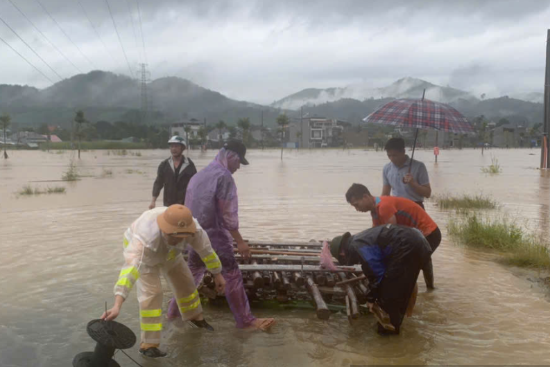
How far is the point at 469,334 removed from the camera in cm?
504

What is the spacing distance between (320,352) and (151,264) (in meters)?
1.67

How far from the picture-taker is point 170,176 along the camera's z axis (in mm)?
7091

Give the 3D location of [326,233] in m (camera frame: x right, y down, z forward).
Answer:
(0.98, 0.97, 10.10)

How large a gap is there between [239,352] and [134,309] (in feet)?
5.74

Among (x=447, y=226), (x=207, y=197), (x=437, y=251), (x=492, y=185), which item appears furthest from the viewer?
(x=492, y=185)

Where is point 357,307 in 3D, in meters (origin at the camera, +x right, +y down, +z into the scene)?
(0.78, 1.18, 4.97)

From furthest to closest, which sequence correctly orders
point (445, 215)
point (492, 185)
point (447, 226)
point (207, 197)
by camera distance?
point (492, 185) > point (445, 215) > point (447, 226) > point (207, 197)

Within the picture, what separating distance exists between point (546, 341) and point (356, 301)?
5.63 feet

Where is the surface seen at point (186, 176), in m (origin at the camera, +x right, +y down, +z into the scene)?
(-1.19, -0.10, 7.05)

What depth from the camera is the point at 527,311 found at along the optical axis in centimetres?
567

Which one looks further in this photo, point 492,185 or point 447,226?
point 492,185

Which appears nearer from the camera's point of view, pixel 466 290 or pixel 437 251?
pixel 466 290

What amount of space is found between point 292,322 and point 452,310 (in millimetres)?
1798

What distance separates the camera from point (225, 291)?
4834 millimetres

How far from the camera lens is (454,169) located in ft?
107

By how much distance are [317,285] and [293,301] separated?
447 mm

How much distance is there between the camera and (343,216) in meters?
12.4

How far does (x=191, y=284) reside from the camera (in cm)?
466

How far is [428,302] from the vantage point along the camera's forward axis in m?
6.00

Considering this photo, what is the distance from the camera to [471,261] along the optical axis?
26.3 feet

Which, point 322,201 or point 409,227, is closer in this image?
point 409,227

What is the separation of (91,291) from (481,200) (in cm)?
1072
